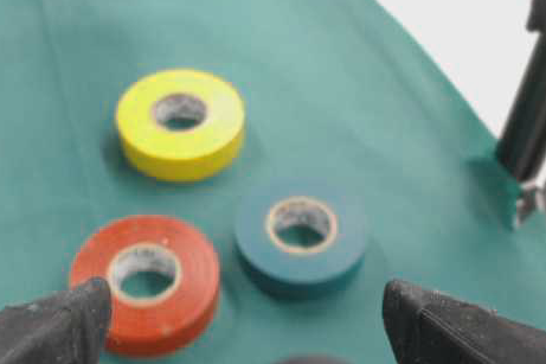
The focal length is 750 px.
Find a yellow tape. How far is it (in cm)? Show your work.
Pixel: (168, 100)
Edges: (116, 125), (243, 125)
Span in pixels = 243 - 116 = 127 px
True span: about 7.4 cm
Distance from the camera = focal length * true span / span in pixels = 750 * 7.4 / 127 = 43.7 cm
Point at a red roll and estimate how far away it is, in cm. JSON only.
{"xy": [154, 325], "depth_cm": 36.0}
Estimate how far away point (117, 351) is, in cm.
36.9
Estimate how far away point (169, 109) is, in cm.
46.5
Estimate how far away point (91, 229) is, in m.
0.42
